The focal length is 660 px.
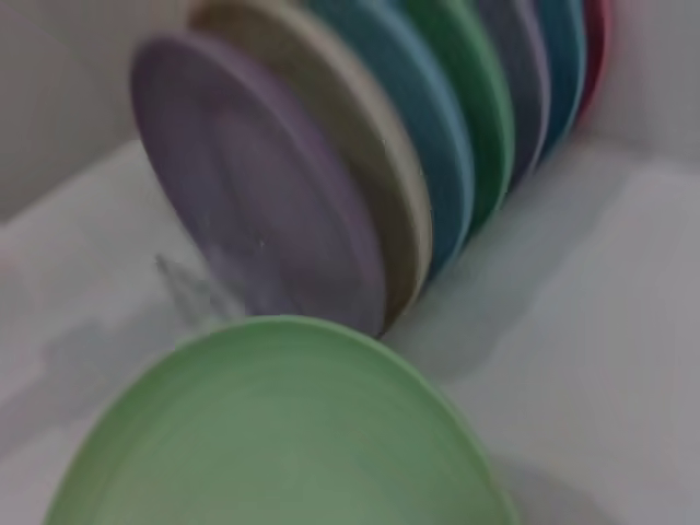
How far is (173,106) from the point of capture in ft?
1.17

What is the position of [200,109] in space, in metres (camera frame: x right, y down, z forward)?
(-0.082, -0.081, 0.350)

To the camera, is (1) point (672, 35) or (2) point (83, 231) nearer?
(1) point (672, 35)

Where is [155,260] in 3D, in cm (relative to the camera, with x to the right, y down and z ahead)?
(-16.2, -0.3, 53.4)

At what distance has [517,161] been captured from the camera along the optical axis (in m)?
0.37

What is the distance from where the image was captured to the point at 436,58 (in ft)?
1.05

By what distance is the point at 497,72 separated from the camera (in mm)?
323

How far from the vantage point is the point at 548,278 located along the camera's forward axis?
15.46 inches

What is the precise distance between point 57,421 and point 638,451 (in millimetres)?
344

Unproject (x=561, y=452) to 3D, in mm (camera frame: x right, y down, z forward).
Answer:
(95, 88, 312)

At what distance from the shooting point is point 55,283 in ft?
1.82

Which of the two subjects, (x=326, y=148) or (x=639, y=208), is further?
(x=639, y=208)

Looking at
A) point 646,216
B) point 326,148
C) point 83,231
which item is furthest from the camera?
point 83,231

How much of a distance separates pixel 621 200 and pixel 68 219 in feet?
1.61

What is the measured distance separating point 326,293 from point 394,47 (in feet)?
0.41

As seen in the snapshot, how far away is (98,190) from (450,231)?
439 millimetres

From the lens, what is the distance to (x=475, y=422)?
0.34 metres

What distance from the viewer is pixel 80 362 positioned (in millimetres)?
467

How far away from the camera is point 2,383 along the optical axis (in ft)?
1.56

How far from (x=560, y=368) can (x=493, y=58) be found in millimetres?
160

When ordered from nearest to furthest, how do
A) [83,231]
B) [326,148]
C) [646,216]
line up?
[326,148], [646,216], [83,231]

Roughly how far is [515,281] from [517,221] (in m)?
0.06
